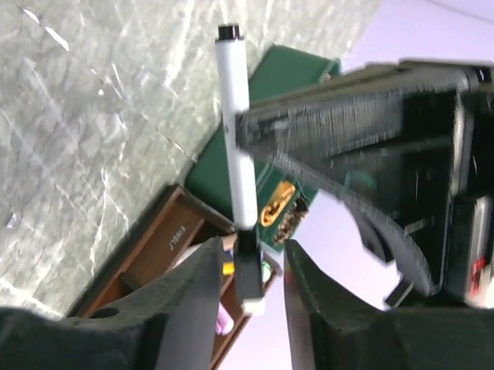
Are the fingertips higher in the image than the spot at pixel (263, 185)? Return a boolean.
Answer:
false
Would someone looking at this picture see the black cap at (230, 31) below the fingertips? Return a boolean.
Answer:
false
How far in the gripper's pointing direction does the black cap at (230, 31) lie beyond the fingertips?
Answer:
roughly 3.5 centimetres
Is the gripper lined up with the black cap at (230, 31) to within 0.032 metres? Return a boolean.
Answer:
false
